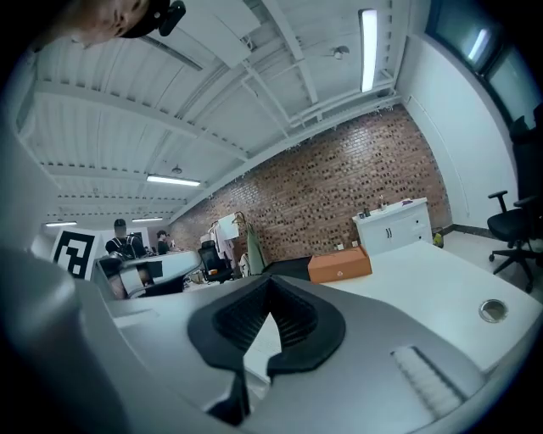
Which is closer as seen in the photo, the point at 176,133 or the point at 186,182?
the point at 176,133

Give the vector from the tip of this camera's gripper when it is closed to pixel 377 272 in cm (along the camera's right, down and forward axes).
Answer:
(39.4, 16.1, 25.3)

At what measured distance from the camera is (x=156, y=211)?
4092 millimetres

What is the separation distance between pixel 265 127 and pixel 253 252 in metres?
2.334

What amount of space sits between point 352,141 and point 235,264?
3.470 metres

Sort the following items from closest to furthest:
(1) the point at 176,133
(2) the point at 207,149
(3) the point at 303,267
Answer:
(3) the point at 303,267, (1) the point at 176,133, (2) the point at 207,149

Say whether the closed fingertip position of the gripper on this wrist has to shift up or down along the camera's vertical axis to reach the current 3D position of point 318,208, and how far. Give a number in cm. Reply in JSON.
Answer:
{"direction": "up", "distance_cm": 14.7}

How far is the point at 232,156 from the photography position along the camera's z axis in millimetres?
2772

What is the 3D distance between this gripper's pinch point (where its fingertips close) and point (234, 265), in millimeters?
2777

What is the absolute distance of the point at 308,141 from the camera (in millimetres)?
2151

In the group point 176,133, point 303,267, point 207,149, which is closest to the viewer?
point 303,267

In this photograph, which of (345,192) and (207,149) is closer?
(345,192)

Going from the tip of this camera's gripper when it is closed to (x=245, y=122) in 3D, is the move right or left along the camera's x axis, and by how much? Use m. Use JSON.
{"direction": "left", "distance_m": 0.431}

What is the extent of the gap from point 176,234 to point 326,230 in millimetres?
5796

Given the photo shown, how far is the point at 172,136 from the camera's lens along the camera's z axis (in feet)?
5.330

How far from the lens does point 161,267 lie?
0.107 meters

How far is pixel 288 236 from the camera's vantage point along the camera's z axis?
240.1cm

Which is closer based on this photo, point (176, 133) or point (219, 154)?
point (176, 133)

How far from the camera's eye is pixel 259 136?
238.7 centimetres

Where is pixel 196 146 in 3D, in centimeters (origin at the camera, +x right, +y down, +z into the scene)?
(-141.2, -128.0, 207.2)

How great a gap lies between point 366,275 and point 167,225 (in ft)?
22.222

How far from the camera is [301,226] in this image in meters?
2.275

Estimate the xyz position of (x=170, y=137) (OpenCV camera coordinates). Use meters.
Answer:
(-1.658, -1.250, 1.604)

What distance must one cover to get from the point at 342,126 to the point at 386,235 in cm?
190.7

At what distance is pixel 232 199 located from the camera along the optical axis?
3074mm

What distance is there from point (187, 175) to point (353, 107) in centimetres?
387.5

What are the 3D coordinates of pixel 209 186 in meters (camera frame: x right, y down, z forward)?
(-1.752, -0.769, 3.452)
